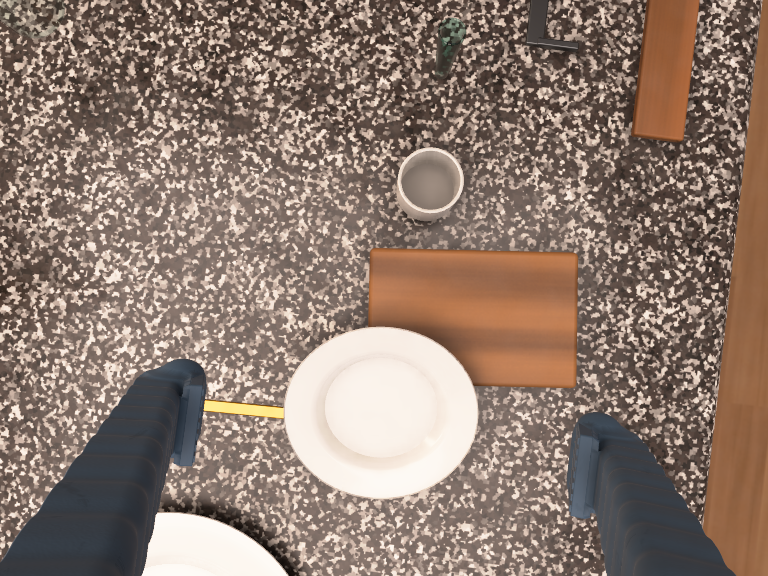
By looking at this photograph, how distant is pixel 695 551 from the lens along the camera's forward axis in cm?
13.9

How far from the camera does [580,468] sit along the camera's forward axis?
25.1 cm

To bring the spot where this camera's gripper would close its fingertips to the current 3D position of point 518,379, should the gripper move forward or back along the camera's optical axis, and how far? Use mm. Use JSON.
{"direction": "forward", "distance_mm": 227}

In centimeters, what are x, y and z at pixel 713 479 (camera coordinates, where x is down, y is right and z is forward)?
(50.1, 86.1, 143.7)

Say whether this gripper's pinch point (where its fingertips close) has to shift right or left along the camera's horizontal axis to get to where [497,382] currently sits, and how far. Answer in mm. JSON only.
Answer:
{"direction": "right", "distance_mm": 106}

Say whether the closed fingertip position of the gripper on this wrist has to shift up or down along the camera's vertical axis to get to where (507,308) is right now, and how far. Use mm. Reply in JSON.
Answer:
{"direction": "up", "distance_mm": 56}

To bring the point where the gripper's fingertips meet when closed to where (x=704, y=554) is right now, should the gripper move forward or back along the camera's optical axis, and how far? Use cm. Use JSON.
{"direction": "back", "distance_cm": 15.5}

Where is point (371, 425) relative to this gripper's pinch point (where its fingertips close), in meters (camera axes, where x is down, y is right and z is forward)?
(0.056, -0.013, 0.234)

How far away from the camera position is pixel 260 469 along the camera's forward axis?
1.775ft

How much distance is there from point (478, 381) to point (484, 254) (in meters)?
0.120

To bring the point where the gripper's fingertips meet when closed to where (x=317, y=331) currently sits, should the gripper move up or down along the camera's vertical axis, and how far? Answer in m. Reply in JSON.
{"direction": "up", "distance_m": 0.032}

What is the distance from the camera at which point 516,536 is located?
540 mm

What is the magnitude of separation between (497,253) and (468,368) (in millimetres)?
113

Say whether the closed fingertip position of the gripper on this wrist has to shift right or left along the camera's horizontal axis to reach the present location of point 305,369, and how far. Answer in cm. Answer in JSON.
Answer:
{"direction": "left", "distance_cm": 7.2}

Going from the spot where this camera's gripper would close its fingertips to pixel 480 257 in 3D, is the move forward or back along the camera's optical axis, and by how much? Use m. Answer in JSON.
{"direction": "forward", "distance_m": 0.229}

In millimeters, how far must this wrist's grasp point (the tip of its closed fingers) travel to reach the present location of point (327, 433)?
247

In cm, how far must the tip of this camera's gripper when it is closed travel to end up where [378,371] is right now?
21.6

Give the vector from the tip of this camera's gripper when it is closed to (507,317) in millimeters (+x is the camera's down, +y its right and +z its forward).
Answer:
(-47, 116, 228)

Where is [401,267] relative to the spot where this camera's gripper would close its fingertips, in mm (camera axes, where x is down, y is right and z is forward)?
(-95, 15, 229)

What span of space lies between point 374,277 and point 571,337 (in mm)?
195
